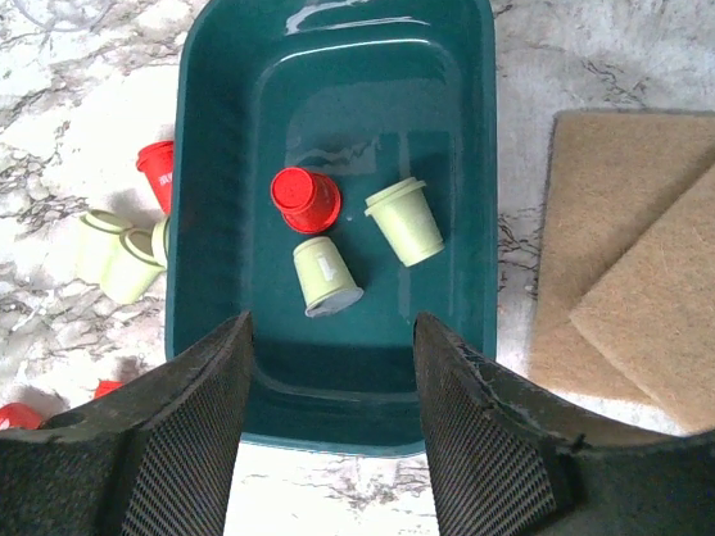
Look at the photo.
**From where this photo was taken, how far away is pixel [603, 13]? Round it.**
approximately 28 cm

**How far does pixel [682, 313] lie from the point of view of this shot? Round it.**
approximately 24 cm

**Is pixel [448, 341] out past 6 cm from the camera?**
yes

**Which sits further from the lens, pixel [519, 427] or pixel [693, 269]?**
pixel [693, 269]

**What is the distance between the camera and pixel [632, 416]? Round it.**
approximately 26 cm

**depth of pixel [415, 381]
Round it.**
approximately 29 cm

